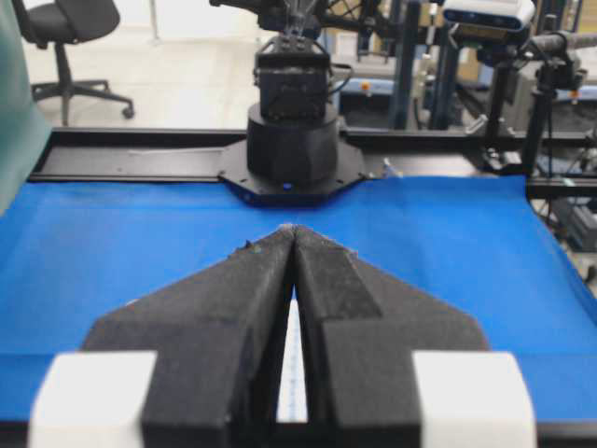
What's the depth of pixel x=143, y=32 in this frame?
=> The depth is 459.2 centimeters.
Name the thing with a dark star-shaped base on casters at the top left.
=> An office chair.
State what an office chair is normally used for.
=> It is used for sitting on, usually while working at a desk.
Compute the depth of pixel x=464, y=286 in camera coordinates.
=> It's roughly 11.2 centimeters from the lens.
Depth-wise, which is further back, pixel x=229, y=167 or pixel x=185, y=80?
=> Probably pixel x=185, y=80.
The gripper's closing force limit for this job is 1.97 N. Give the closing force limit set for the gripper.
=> 1.97 N
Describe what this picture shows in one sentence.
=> A dark gripper with white-tipped fingers points over a blue work surface, with a black robot mount, other equipment and an office chair beyond it.
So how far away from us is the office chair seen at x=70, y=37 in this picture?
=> Close to 279.5 centimeters.
